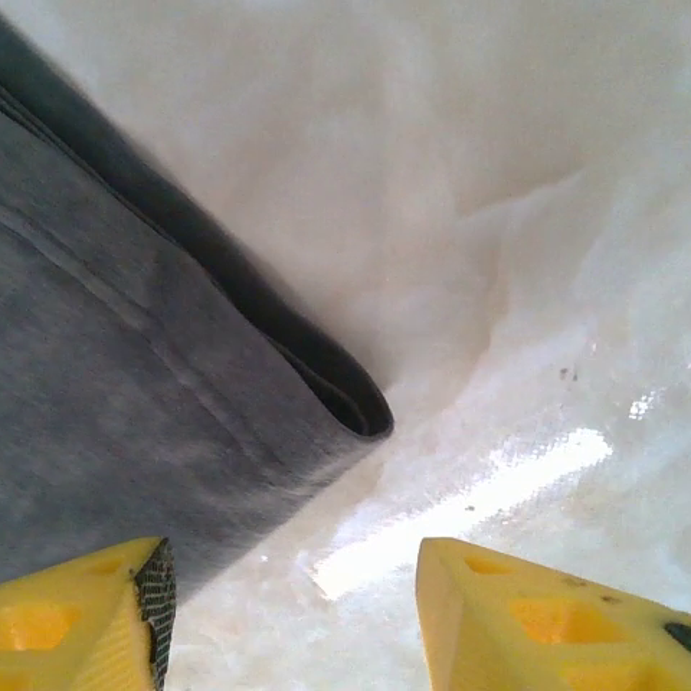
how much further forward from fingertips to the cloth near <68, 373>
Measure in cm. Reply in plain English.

For the fingertips to be even with the cloth near <68, 373>, the arm must advance 6.1 centimetres.

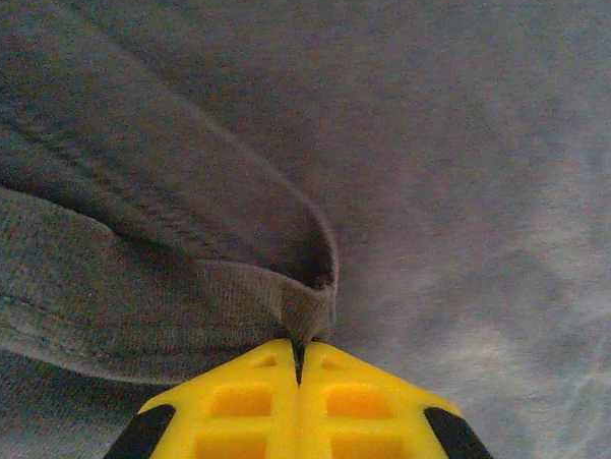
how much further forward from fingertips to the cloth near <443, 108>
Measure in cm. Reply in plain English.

For the fingertips to be even with the cloth near <443, 108>, the arm must advance 2.2 centimetres.

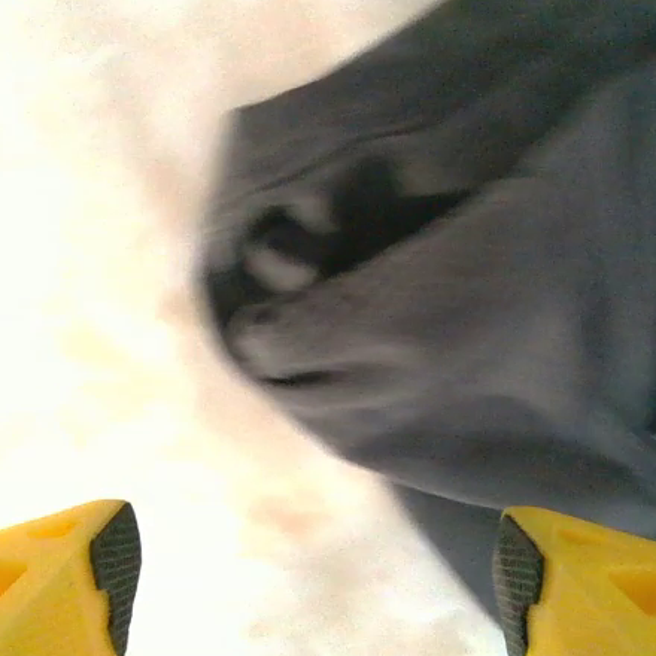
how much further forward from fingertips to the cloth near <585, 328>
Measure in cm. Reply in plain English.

For the fingertips to be even with the cloth near <585, 328>, the arm must advance 7.6 centimetres.

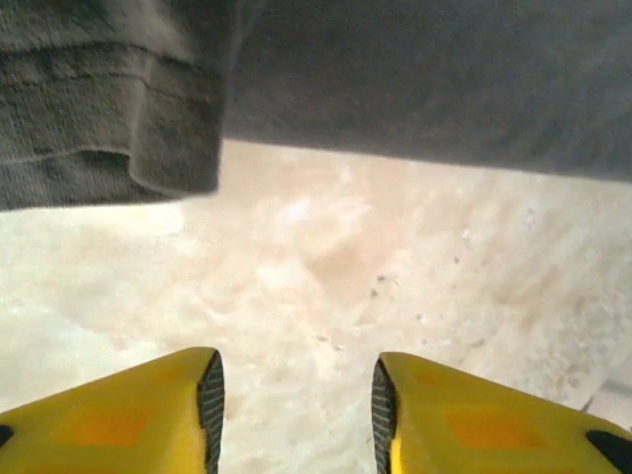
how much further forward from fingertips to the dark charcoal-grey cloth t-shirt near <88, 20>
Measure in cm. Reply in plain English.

For the fingertips to be even with the dark charcoal-grey cloth t-shirt near <88, 20>, the arm must advance 4.2 centimetres.

